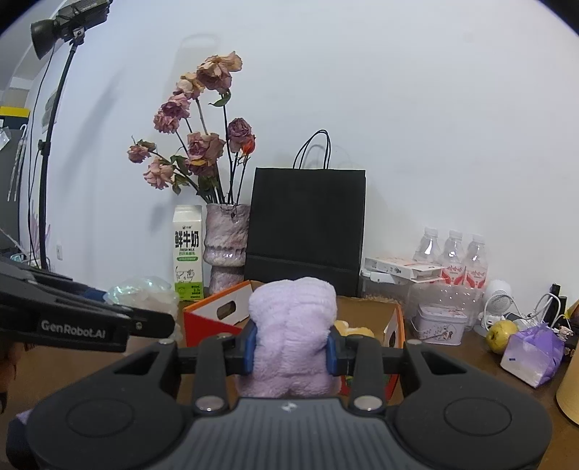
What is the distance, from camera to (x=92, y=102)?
3.006ft

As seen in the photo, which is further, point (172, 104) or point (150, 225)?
point (150, 225)

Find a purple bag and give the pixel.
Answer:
(532, 352)

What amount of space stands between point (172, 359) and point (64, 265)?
5.402 ft

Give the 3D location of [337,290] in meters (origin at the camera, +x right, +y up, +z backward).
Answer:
(0.097, -0.060, -0.545)

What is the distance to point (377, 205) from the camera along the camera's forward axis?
0.604 meters

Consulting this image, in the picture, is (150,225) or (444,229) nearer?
(444,229)

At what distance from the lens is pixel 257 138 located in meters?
0.675

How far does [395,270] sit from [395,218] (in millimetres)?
164

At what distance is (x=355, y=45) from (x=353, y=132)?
28.0 centimetres

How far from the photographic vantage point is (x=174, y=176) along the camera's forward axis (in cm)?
57.8

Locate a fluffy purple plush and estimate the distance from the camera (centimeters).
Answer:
(293, 336), 11.4 centimeters

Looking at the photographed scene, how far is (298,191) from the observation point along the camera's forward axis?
21.85 inches

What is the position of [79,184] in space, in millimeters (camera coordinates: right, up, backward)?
(-1054, 382, -996)

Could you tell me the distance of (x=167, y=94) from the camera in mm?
758

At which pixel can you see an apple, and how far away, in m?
(501, 334), 0.383 m

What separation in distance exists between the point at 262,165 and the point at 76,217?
1063mm

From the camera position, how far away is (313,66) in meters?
0.590

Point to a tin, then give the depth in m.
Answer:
(439, 321), 0.463 m

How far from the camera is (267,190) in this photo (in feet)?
1.893

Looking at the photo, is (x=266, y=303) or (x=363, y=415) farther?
(x=266, y=303)
